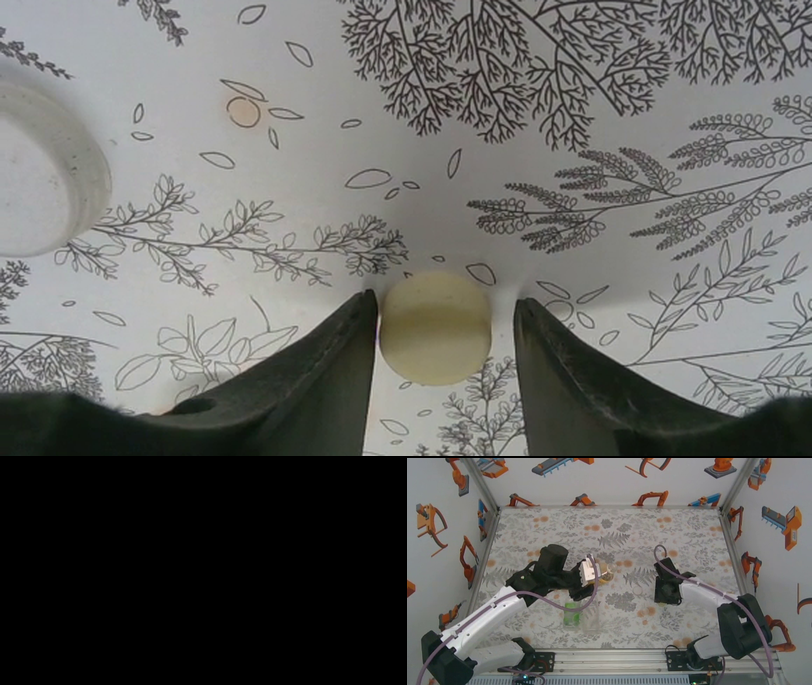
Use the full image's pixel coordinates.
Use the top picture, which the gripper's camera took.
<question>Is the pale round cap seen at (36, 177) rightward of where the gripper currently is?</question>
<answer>no</answer>
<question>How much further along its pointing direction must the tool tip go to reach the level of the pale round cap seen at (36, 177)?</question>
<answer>roughly 0.6 centimetres</answer>
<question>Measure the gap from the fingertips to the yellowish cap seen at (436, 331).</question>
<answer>roughly 1.0 centimetres</answer>
